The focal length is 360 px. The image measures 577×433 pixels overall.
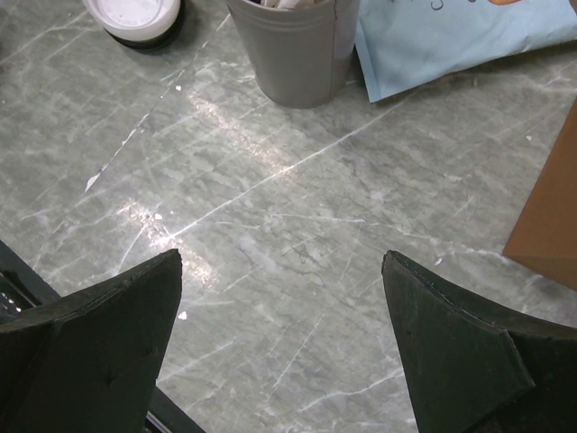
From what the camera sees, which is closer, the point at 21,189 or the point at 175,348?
the point at 175,348

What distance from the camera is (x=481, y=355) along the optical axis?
2.81 inches

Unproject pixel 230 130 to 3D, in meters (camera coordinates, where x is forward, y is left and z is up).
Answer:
(0.377, 0.069, 0.090)

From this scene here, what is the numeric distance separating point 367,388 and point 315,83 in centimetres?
29.3

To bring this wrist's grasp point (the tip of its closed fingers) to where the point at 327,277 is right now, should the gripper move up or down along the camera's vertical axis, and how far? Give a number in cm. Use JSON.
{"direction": "down", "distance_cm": 4.4}

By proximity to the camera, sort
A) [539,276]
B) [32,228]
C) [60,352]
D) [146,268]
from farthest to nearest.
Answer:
[32,228] → [539,276] → [146,268] → [60,352]

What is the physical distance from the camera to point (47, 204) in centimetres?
38.8

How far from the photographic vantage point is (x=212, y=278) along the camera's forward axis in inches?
14.35

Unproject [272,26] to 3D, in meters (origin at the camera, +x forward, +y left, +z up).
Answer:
(0.235, 0.015, 0.126)

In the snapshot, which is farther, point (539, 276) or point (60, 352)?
point (539, 276)

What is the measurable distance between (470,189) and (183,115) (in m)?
0.309

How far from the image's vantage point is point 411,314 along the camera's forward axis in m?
0.115

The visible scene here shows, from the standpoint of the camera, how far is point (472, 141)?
354mm

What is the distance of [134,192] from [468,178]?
34.7 centimetres

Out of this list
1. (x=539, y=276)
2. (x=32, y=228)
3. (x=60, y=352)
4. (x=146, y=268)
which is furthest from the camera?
(x=32, y=228)

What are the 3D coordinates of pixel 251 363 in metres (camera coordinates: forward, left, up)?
(0.353, 0.043, -0.149)

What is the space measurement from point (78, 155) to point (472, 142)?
0.420m

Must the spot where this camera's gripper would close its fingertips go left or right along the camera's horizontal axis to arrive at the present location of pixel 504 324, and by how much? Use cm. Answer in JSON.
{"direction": "right", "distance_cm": 5.0}

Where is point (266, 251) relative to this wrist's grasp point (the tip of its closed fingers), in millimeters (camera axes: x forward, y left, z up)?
(213, 24, -19)

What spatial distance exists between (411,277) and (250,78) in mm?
325

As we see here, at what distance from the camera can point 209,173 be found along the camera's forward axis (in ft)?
1.229

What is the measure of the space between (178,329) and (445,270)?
275mm

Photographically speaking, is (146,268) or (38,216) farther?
(38,216)

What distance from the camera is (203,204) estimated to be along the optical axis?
37.2 centimetres

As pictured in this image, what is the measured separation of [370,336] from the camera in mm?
346

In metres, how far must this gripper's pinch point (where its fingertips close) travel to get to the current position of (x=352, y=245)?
0.215

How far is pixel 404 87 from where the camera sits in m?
0.341
